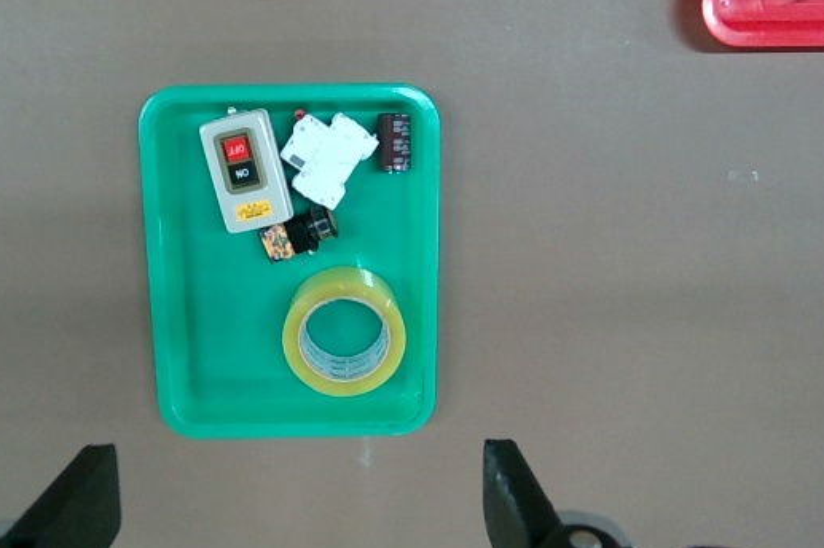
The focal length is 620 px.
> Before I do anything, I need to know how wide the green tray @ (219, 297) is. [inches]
10.3 in.
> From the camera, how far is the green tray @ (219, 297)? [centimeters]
59.5 cm.
